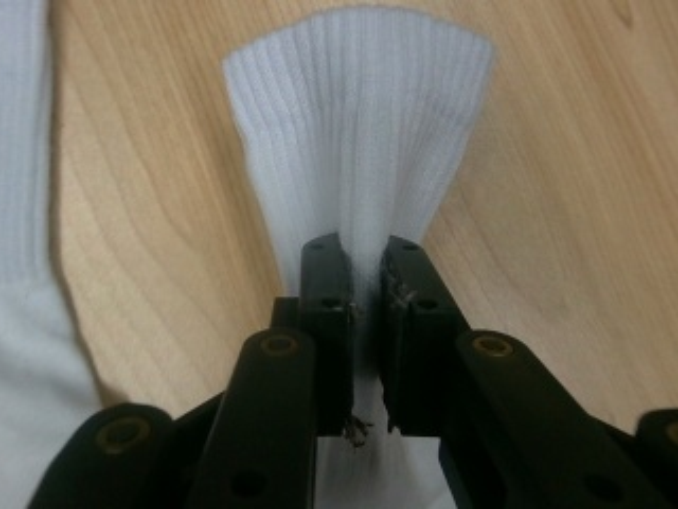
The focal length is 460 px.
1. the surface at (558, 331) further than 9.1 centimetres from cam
Yes
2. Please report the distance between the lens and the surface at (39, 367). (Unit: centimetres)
Approximately 12.4 centimetres.
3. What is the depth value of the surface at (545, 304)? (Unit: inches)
5.8 inches from the camera.
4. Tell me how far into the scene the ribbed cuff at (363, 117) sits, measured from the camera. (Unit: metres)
Somewhere near 0.104 metres.
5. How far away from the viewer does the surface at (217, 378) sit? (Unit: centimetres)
Close to 13.4 centimetres.
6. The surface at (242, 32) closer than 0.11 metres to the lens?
No
